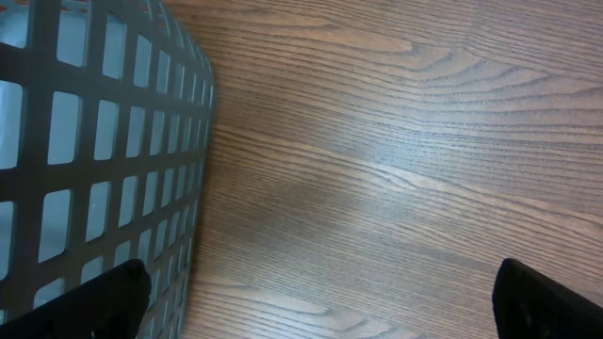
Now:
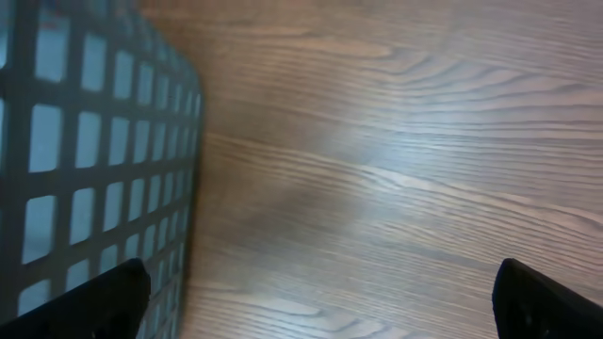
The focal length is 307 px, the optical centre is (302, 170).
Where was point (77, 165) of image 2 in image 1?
[95, 157]
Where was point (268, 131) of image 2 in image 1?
[281, 125]
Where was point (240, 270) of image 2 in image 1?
[247, 266]
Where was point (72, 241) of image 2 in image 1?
[87, 238]
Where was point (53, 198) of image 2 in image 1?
[70, 192]
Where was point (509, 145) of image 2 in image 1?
[528, 148]
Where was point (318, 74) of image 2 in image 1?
[335, 68]
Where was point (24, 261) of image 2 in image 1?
[39, 259]
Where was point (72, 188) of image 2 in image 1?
[89, 182]
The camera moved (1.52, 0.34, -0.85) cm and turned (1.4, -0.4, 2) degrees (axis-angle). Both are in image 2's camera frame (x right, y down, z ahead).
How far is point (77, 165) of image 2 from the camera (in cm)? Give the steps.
Same point in image 1: (95, 157)
Lens distortion: small
With the camera's turn undone = (95, 157) rotated by (-1.4, 0.4, -2) degrees = (98, 172)
Shift in x = 98 − 77 = 21 px
Pixels from centre = 98 − 302 = -204 px
Depth = (focal length × move right − pixels from centre × move ahead) / shift = (307 × 1.52 − (-204) × (-0.85)) / 21 = (466.64 − 173.4) / 21 = 293.24 / 21 = 14.0 cm
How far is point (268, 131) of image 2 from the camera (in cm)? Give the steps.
Same point in image 1: (281, 125)
Lens distortion: small
With the camera's turn undone = (281, 125) rotated by (-1.4, 0.4, -2) degrees = (282, 133)
Shift in x = 282 − 268 = 14 px
Pixels from centre = 282 − 302 = -20 px
Depth = (focal length × move right − pixels from centre × move ahead) / shift = (307 × 1.52 − (-20) × (-0.85)) / 14 = (466.64 − 17) / 14 = 449.64 / 14 = 32.1 cm
